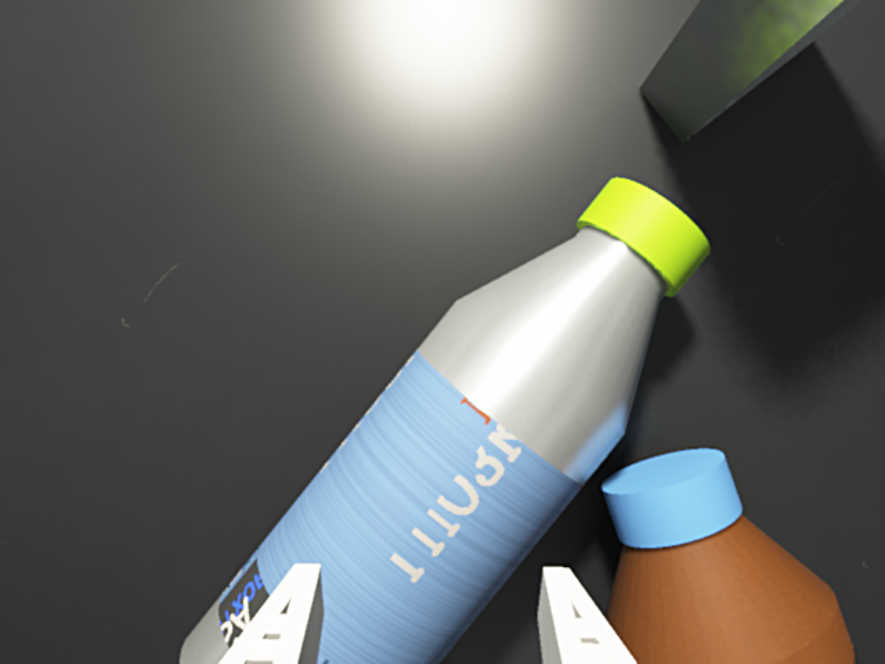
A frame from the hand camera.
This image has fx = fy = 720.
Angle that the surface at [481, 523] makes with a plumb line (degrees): 69
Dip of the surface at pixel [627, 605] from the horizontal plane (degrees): 72
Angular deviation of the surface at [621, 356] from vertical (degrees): 50
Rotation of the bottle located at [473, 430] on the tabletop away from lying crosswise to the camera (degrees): 51
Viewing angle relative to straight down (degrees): 2
